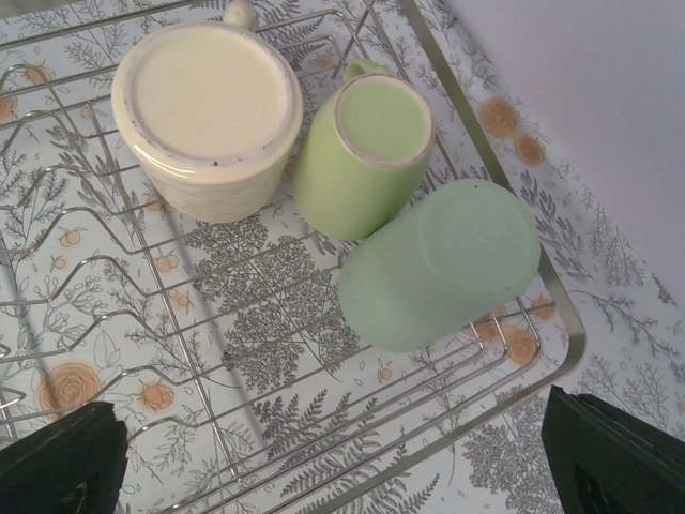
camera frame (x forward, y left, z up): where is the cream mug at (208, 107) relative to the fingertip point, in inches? (6.0, 2.8, 4.6)
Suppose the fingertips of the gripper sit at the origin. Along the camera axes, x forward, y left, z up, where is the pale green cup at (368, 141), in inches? (5.8, -0.6, 3.8)
